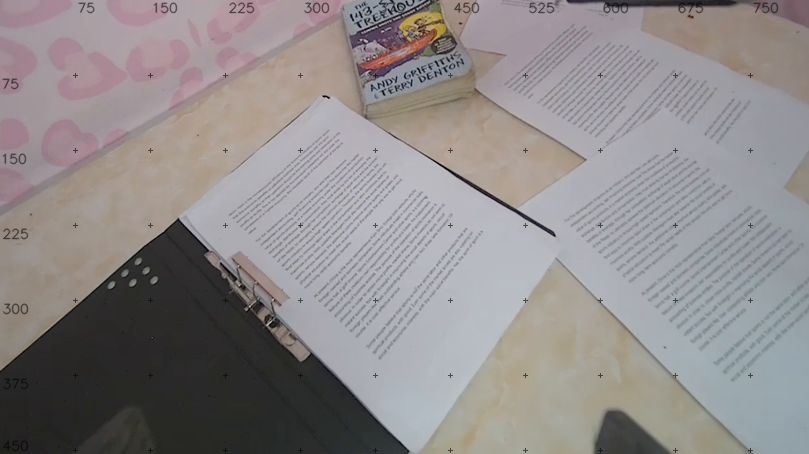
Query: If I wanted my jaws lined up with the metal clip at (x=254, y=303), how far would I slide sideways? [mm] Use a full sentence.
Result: Seen from the wrist camera, the metal clip at (x=254, y=303) is offset from the fingertips by 95 millimeters left.
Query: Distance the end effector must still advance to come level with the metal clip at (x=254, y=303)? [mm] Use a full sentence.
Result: Along where the gripper points, the separation between its tips and the metal clip at (x=254, y=303) is 261 millimeters.
